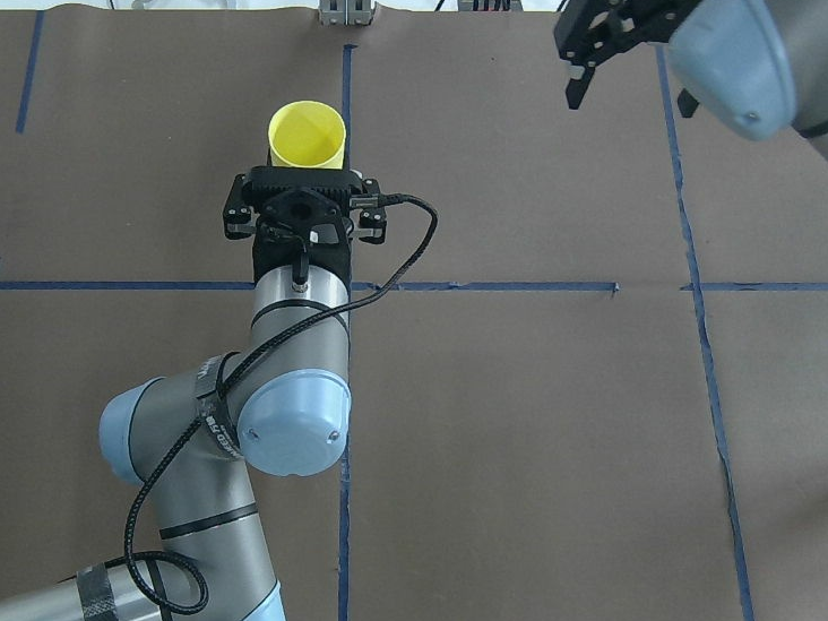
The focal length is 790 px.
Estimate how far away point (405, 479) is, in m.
0.819
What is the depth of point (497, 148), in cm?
96.9
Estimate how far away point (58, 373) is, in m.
0.857
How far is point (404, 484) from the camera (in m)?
0.818
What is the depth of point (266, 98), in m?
0.986
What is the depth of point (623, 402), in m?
0.853
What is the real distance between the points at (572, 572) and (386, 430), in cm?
23.6
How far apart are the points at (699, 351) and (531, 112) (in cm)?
36.0
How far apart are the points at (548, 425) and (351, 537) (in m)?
0.241
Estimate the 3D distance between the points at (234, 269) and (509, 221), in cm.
32.6
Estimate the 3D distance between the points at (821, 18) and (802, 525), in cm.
58.8
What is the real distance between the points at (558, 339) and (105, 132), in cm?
59.8
